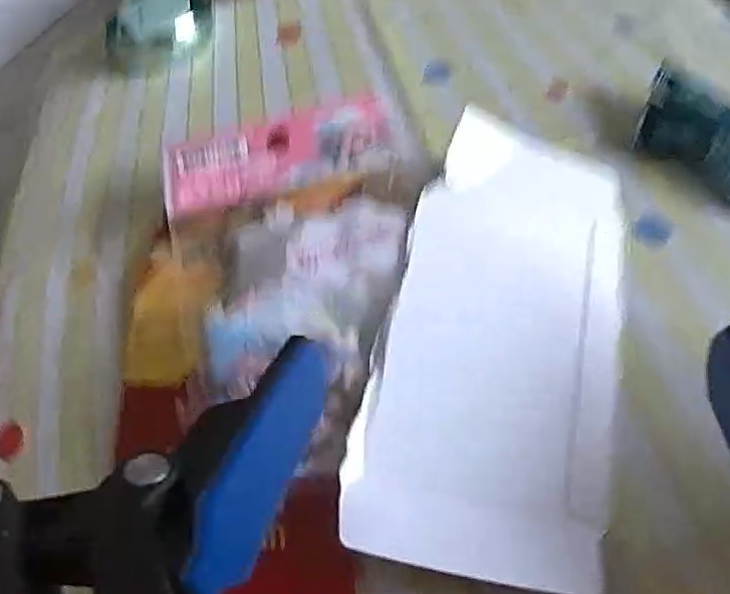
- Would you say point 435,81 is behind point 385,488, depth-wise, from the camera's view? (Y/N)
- Y
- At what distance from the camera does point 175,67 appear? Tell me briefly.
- The camera sees point 175,67 at a depth of 32.4 centimetres.
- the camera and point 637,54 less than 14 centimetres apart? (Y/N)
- N
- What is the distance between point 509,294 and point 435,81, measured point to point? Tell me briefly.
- The 3D distance between point 509,294 and point 435,81 comes to 14.2 centimetres.
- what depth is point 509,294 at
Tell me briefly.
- The range from the camera to point 509,294 is 19.3 centimetres.
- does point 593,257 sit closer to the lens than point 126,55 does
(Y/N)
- Y
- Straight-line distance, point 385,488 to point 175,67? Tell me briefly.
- Straight-line distance, point 385,488 to point 175,67: 26.6 centimetres.
